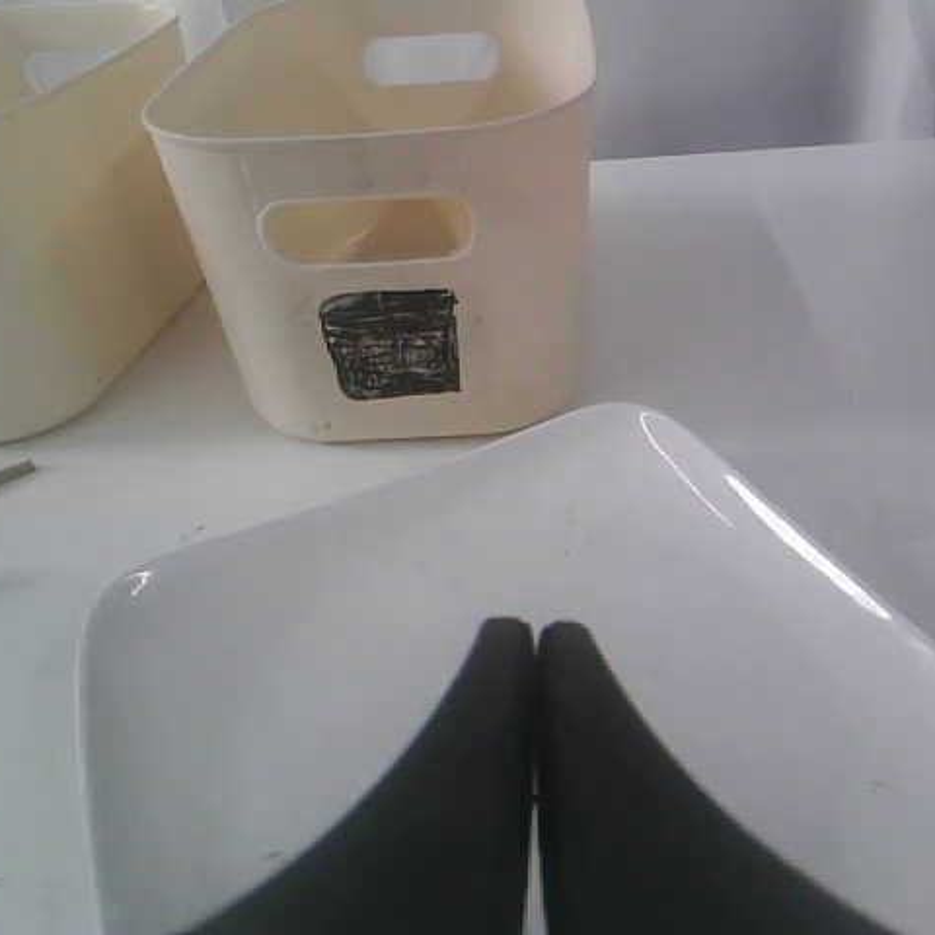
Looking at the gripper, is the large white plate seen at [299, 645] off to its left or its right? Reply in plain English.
Relative to the gripper, the large white plate seen at [299, 645] is on the left.
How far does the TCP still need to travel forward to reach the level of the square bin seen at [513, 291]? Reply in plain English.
Counting only the direction the gripper points, the square bin seen at [513, 291] is ahead of the jaw tips by 10.2 in.
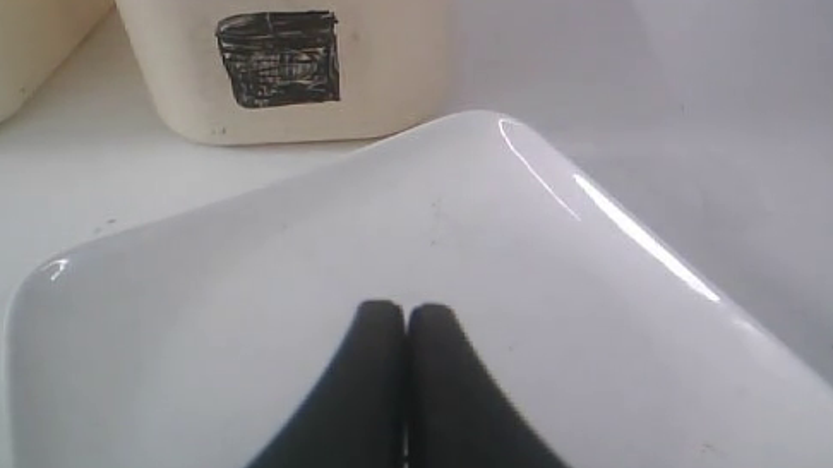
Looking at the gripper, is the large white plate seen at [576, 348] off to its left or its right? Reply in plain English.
Relative to the gripper, the large white plate seen at [576, 348] is on the right.
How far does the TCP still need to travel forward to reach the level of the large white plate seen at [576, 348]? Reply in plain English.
Counting only the direction the gripper points, the large white plate seen at [576, 348] is ahead of the jaw tips by 6.4 in.
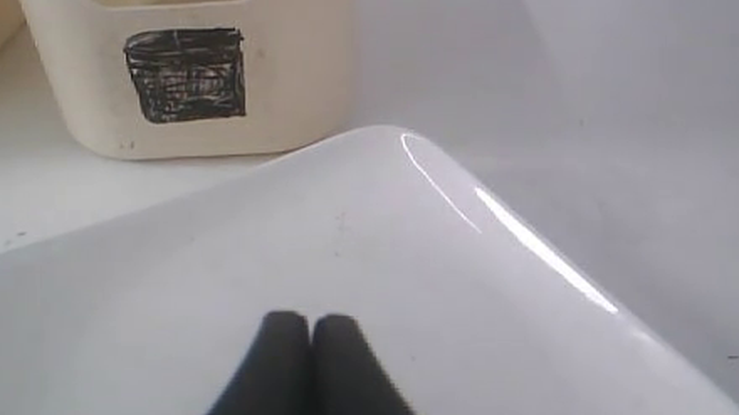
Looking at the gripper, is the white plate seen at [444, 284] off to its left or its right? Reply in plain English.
Relative to the gripper, the white plate seen at [444, 284] is on the right.
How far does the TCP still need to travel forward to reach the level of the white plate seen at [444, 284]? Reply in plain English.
Counting only the direction the gripper points, the white plate seen at [444, 284] is ahead of the jaw tips by 7.8 in.
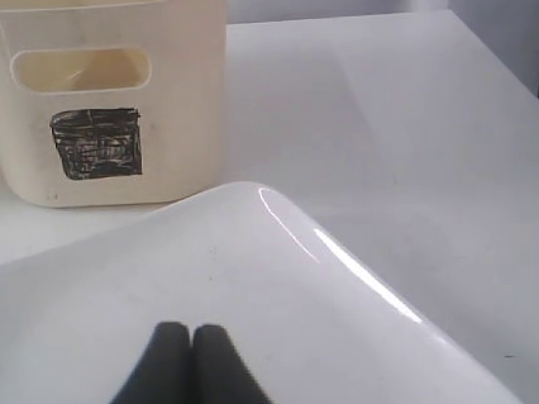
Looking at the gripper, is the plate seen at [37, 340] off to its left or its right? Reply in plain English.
Relative to the gripper, the plate seen at [37, 340] is on the left.
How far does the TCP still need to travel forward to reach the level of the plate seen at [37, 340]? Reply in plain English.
Counting only the direction the gripper points, the plate seen at [37, 340] is ahead of the jaw tips by 7.2 in.
